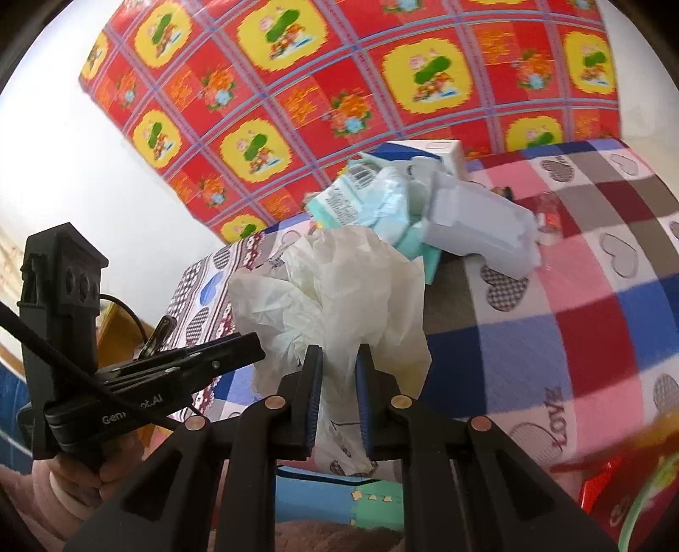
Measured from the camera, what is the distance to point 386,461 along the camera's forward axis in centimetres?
17.2

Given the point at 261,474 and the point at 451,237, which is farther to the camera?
the point at 451,237

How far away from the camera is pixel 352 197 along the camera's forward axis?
0.305 m

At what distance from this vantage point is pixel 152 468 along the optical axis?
43mm

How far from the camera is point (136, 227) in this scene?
0.561 m

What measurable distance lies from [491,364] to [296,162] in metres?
0.393

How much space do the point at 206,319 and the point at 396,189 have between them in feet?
1.294

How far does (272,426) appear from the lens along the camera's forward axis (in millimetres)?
69

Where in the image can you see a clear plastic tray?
(479,225)

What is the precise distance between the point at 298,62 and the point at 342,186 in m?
0.197

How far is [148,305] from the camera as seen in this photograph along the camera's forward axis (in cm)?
96.0

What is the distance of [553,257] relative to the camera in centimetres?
19.5

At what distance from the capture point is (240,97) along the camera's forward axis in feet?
0.972

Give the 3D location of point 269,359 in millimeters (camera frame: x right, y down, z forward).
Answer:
(-43, 45, 150)

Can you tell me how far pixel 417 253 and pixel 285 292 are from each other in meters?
0.135

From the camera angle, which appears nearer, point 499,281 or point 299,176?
point 499,281

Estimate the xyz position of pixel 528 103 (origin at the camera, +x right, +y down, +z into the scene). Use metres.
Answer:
(0.278, -0.268, 0.237)

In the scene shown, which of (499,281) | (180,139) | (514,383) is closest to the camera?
(514,383)
